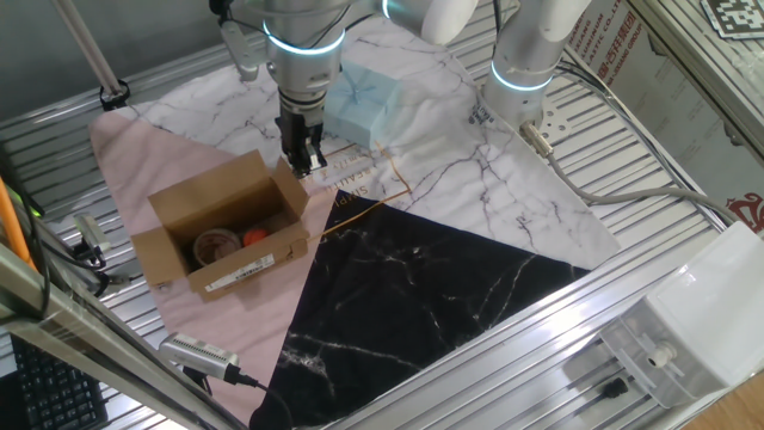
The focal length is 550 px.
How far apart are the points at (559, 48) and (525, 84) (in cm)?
9.3
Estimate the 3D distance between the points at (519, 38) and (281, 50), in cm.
50.1
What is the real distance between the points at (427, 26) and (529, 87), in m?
0.492
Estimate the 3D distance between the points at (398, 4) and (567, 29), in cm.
44.2
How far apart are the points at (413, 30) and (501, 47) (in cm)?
42.8
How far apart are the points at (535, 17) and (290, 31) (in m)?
0.484
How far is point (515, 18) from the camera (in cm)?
98.5
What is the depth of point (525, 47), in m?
0.994
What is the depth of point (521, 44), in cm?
99.7
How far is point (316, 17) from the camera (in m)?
0.624
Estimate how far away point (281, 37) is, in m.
0.655
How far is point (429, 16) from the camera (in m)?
0.638
